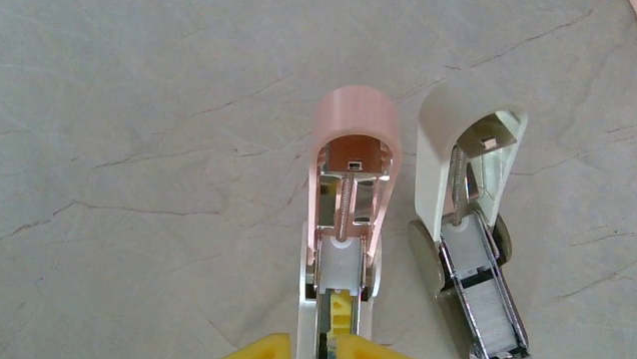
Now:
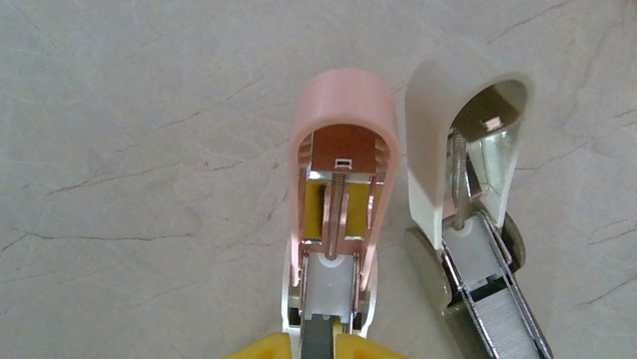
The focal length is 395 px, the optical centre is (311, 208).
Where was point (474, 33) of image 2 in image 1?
[486, 46]
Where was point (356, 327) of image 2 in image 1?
[363, 299]
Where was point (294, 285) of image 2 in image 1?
[310, 264]
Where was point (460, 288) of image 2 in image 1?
[452, 275]
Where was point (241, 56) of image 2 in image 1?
[273, 53]
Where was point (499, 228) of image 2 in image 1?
[491, 226]
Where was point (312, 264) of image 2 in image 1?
[325, 245]
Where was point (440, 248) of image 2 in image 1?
[438, 240]
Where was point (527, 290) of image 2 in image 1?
[511, 281]
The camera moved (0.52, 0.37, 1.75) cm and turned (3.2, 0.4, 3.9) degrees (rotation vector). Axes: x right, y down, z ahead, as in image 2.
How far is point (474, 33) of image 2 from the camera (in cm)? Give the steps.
In image 1: (486, 46)
Lens distortion: small
Corrected for the turn = (486, 46) rotated by (-3.2, -0.4, -3.9) degrees = (469, 61)
Shift in y = 61 - 33 = 28 px
Pixels from centre = 61 - 208 = -147 px
Depth = (focal length × move down - pixels from centre × move ahead) / shift = (395 × 0.37 - (-147) × 1.75) / 28 = (146.15 - (-257.25)) / 28 = 403.4 / 28 = 14.4 cm
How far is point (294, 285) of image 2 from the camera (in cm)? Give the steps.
In image 1: (310, 264)
Lens distortion: small
Corrected for the turn = (310, 264) rotated by (-3.2, -0.4, -3.9) degrees = (312, 287)
Shift in x = 312 - 294 = 18 px
Pixels from centre = 312 - 311 = 1 px
Depth = (focal length × move right - pixels from centre × move ahead) / shift = (395 × 0.52 - 1 × 1.75) / 18 = (205.4 - 1.75) / 18 = 203.65 / 18 = 11.3 cm
